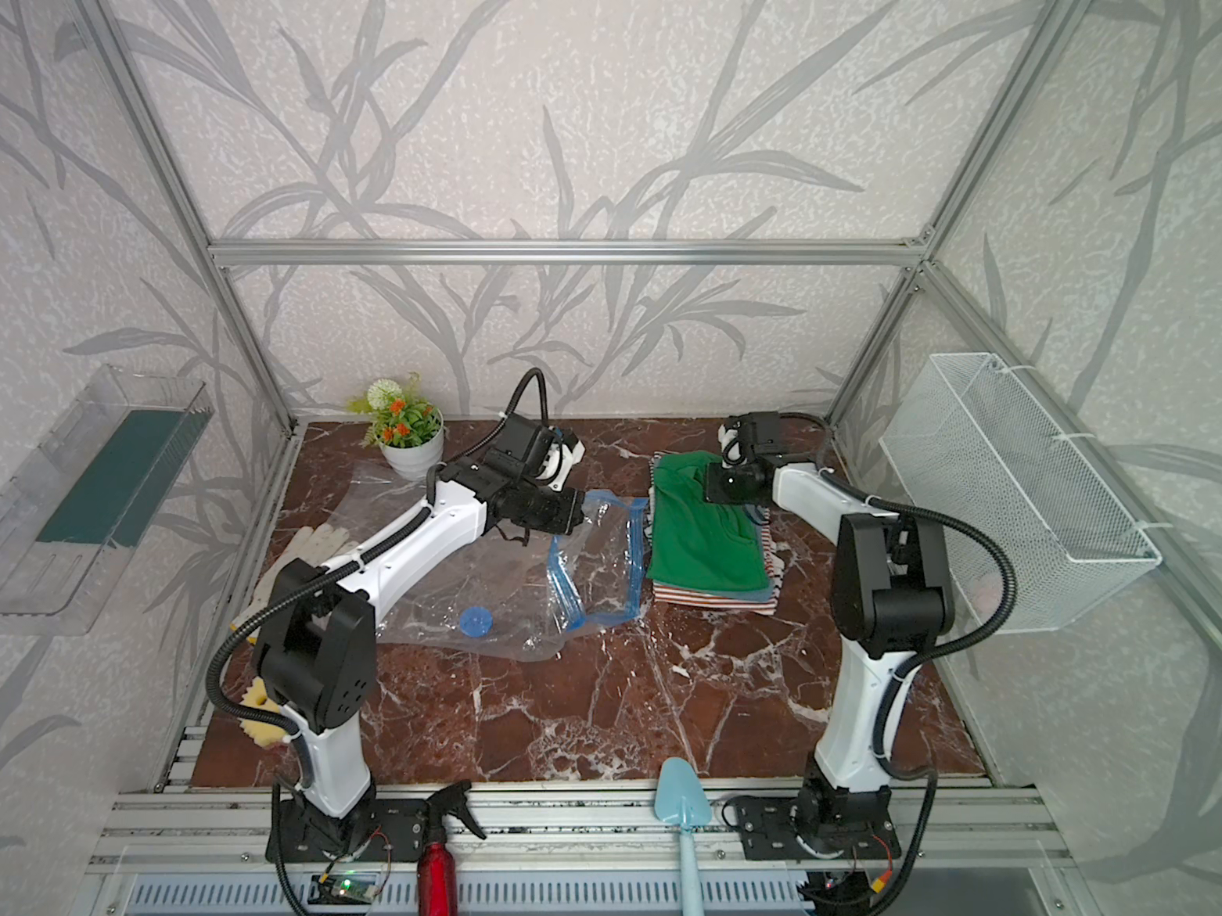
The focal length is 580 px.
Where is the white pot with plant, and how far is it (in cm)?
(408, 432), 101.2 cm
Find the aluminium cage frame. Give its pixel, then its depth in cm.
(986, 839), 75.3 cm
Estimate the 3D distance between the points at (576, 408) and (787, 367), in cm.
44.0
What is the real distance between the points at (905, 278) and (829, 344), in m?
0.175
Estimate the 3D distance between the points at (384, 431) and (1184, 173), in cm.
107.9
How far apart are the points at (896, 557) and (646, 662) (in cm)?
41.9
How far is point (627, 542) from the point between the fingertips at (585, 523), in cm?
13.6
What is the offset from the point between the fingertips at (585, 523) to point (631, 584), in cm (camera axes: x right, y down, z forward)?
8.5, 11.0, 9.4
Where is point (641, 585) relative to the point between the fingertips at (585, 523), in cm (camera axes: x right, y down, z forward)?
10.0, 10.9, 8.3
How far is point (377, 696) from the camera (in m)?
0.871
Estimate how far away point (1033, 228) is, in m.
0.783
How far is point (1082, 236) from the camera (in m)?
0.718
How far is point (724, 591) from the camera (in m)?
0.941
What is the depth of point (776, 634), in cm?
93.4
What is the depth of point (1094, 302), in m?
0.702
